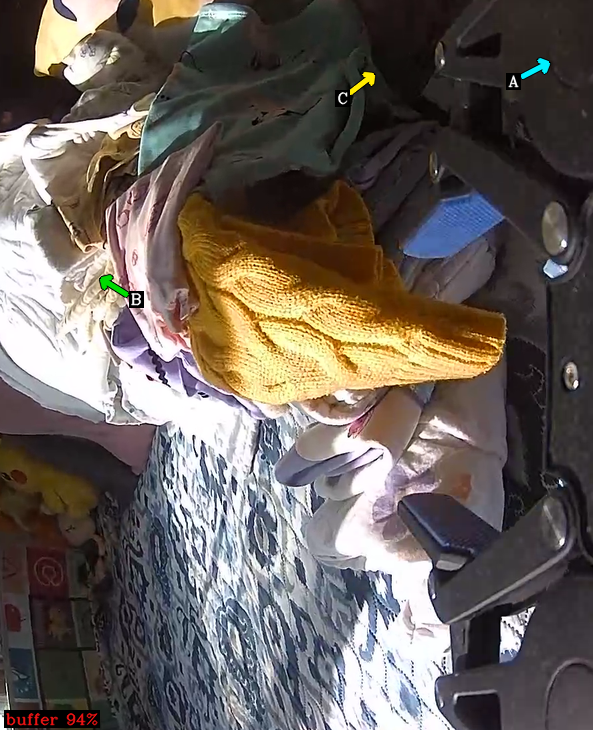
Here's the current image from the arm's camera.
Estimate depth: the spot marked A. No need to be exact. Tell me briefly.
Estimated at 55 mm.

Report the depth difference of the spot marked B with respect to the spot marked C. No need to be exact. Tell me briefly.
I'd say 82 mm.

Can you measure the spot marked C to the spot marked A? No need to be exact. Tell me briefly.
Close to 454 mm.

